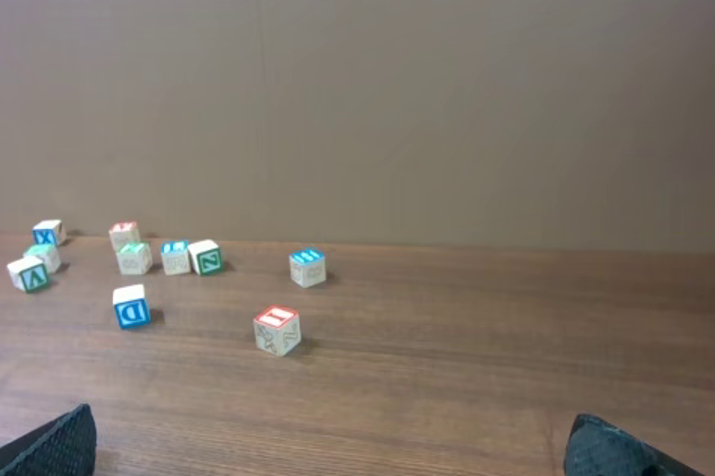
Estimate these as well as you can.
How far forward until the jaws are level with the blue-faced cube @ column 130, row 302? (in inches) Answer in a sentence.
The forward offset of the blue-faced cube @ column 130, row 302 from the gripper's fingertips along the tool axis is 13.6 inches.
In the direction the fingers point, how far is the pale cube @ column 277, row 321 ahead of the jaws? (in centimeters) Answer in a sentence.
The along-axis distance from the fingertips to the pale cube @ column 277, row 321 works out to 29.4 centimeters.
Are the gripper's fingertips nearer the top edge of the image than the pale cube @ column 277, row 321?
No.
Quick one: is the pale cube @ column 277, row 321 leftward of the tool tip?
Yes.
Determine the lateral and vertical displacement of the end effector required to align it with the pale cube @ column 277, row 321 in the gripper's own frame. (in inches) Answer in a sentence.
To center the pale cube @ column 277, row 321 on the tool axis, the gripper moves 1.9 inches left and 6.2 inches down.
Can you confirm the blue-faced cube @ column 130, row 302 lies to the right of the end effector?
No.
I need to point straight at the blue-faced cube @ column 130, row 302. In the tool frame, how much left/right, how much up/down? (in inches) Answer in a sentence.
To center the blue-faced cube @ column 130, row 302 on the tool axis, the gripper moves 7.9 inches left and 6.6 inches down.
